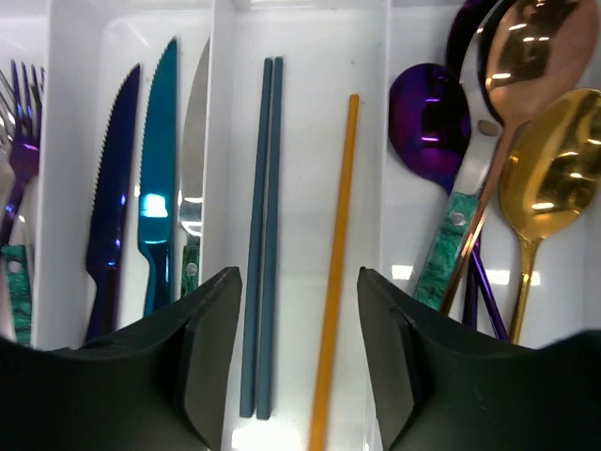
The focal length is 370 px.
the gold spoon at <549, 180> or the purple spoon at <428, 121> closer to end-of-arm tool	The purple spoon.
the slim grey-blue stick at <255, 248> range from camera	7.6 inches.
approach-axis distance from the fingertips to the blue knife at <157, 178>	2.6 inches.
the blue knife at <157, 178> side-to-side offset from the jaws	3.0 inches to the left.
